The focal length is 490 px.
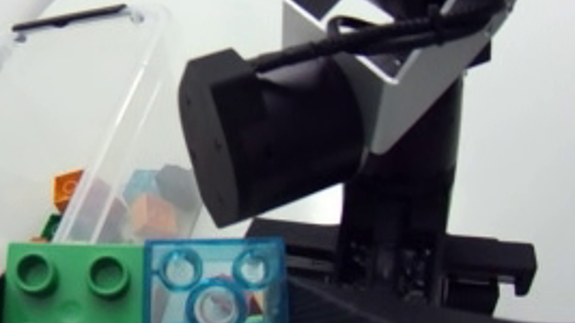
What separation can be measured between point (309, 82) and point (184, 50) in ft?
1.454

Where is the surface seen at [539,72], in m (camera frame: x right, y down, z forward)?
(0.271, -0.088, 0.460)

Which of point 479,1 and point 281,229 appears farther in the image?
point 281,229

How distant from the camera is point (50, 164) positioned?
41.7 cm

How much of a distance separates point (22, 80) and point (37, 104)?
0.028 m

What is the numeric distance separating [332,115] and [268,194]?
0.114ft

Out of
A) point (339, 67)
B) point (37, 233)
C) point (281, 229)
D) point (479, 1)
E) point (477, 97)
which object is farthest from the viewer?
point (477, 97)

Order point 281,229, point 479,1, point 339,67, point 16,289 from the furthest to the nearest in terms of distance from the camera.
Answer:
point 281,229 > point 339,67 > point 479,1 > point 16,289

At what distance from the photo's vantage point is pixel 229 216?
0.174 meters

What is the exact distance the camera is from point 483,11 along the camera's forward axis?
0.473 ft

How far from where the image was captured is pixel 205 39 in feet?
1.908

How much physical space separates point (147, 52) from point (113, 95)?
0.115 m

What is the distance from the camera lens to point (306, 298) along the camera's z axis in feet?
0.310

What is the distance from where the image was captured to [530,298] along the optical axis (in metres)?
0.324

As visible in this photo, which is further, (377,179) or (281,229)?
(281,229)

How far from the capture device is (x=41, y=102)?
0.388 metres

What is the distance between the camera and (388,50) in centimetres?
14.6

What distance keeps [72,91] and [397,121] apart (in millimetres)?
306

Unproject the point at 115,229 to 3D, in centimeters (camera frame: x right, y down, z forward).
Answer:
(-9.7, 3.9, 26.4)

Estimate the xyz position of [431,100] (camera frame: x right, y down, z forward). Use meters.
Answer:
(0.052, -0.021, 0.166)

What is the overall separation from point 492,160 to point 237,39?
0.322 metres

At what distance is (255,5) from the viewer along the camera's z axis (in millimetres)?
612

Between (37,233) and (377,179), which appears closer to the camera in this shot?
(377,179)
